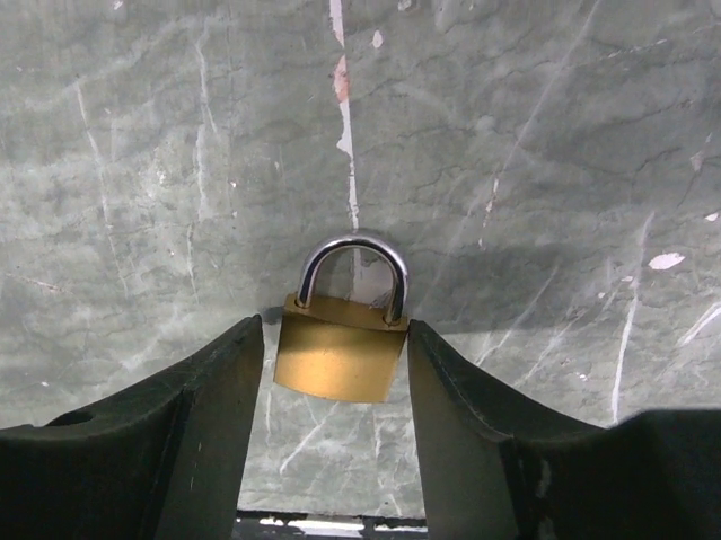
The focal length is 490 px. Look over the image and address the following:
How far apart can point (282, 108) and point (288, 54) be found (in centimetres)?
1.3

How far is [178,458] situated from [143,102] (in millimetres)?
87

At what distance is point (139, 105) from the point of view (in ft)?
0.393

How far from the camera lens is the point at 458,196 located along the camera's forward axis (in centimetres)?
12.7

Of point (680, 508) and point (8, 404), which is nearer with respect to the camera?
point (680, 508)

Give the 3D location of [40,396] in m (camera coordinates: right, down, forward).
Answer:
(-0.125, 0.049, 0.188)

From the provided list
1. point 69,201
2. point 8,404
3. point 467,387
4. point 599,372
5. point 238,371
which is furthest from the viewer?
point 8,404

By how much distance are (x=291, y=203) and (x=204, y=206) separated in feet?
0.081

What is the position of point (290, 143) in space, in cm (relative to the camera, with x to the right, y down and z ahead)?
(-1.8, -3.2, 12.3)

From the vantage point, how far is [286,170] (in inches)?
5.00

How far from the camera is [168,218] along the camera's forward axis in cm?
13.8

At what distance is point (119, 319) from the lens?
0.161 meters

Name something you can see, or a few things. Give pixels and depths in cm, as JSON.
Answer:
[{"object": "brass padlock", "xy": [333, 357], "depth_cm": 14.7}, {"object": "desk", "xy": [69, 168], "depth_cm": 13.1}]

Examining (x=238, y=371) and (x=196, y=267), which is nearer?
(x=238, y=371)

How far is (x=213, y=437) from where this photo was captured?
0.096m

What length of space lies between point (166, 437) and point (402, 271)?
0.266ft

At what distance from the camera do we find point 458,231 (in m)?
0.133

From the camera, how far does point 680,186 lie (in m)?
0.122
